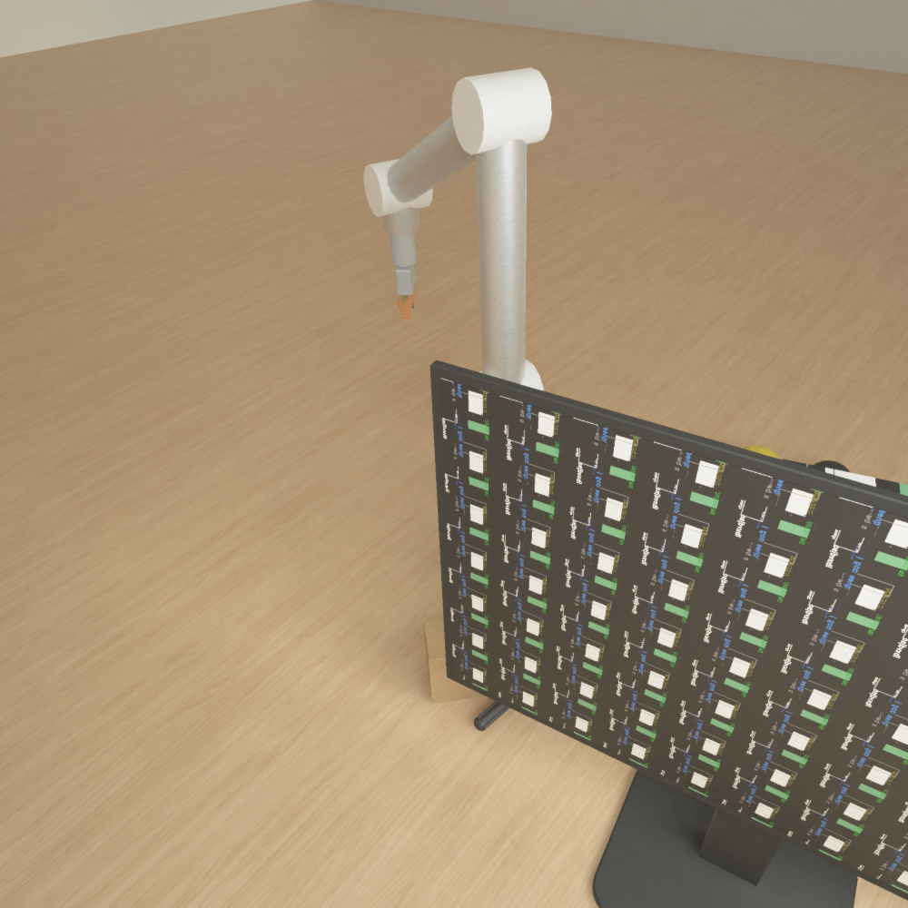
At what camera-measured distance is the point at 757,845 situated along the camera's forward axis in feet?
2.208

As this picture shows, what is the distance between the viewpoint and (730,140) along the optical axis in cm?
249.9

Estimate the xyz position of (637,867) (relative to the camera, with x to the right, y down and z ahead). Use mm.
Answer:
(179, 402, 727)

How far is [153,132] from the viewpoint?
2.745m

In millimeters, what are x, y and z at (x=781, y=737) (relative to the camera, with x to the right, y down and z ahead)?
(246, 213, 562)

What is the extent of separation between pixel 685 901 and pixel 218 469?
893 millimetres

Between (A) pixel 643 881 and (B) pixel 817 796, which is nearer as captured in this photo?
(B) pixel 817 796

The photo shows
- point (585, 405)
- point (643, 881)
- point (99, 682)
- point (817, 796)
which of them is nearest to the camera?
point (585, 405)

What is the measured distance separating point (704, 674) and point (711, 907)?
0.293 metres

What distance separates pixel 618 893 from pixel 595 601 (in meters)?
0.331

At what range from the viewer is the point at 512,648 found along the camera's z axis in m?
0.676

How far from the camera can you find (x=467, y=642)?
708 mm

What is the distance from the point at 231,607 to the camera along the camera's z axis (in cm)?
100.3

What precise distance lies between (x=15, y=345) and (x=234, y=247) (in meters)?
0.588

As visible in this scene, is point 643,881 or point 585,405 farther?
point 643,881

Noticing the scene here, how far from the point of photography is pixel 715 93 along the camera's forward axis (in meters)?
2.956

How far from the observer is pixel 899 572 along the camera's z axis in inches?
17.03

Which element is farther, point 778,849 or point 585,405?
point 778,849

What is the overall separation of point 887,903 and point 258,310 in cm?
146.6

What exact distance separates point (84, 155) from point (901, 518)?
9.234 ft

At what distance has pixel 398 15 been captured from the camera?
4.520 m

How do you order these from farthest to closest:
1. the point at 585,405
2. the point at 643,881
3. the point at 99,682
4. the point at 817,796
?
the point at 99,682, the point at 643,881, the point at 817,796, the point at 585,405

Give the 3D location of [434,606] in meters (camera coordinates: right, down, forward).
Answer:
(-0.026, 0.203, 0.997)
